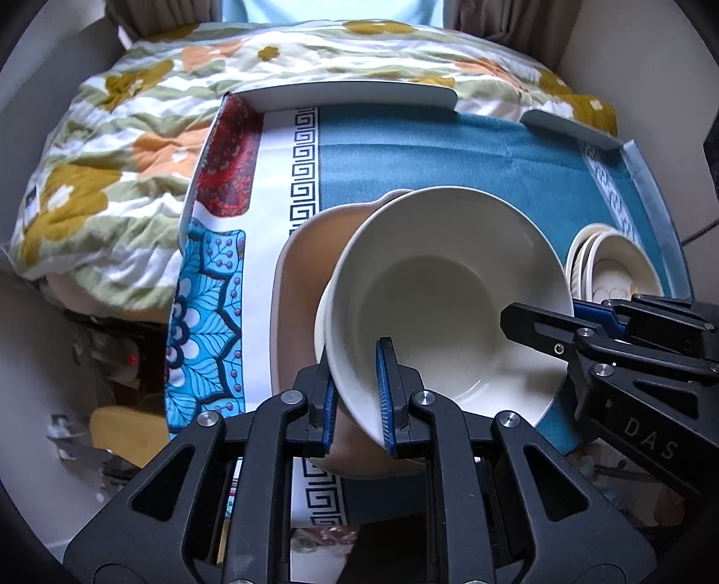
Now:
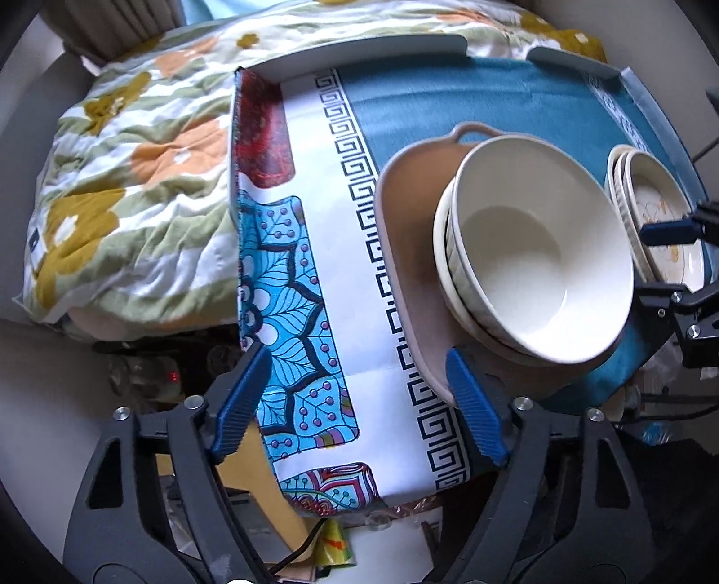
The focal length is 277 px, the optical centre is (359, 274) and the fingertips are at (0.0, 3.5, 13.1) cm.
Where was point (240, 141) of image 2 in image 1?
[204, 170]
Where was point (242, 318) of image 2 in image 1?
[170, 330]
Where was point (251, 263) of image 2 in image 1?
[188, 285]
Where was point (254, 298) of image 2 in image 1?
[185, 315]
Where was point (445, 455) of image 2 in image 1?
[321, 497]
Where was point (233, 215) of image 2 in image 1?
[182, 239]
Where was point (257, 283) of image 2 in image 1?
[191, 302]
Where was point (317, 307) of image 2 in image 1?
[235, 337]
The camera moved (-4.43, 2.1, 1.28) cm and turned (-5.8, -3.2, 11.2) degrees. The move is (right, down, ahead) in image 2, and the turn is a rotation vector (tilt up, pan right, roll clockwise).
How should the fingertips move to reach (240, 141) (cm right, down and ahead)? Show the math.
In image 1: (204, 170)
Lens distortion: too large to triangulate
Depth ~ 18.2 cm
Right of the camera ~ -9.2 cm
Down from the camera ~ -10.3 cm
Offset = (right, down, depth) - fingertips = (-9.2, -10.3, 18.2) - (0.0, 3.5, 13.1) = (-9.2, -13.8, 5.1) cm
Is that point where the fingertips would close? no
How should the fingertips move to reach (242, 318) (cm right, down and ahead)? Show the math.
In image 1: (170, 330)
Lens distortion: too large to triangulate
Depth ~ 16.0 cm
Right of the camera ~ -7.3 cm
Down from the camera ~ 2.8 cm
Offset = (right, down, depth) - fingertips = (-7.3, 2.8, 16.0) - (0.0, 3.5, 13.1) = (-7.3, -0.7, 2.9) cm
Is that point where the fingertips would close? no
